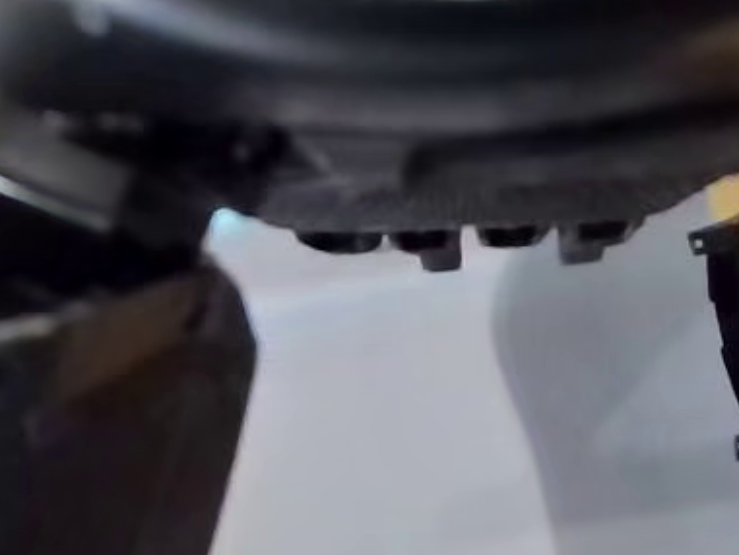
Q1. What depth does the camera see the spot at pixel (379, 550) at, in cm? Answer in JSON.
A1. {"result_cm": 66.8}

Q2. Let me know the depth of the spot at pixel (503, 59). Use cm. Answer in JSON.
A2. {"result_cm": 5.1}

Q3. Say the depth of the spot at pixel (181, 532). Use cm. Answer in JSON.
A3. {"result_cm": 6.3}

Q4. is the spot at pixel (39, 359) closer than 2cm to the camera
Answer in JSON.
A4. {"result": false}

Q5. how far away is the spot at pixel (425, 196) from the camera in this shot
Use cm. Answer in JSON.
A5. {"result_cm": 6.8}

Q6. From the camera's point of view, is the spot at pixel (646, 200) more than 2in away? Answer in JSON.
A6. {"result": true}

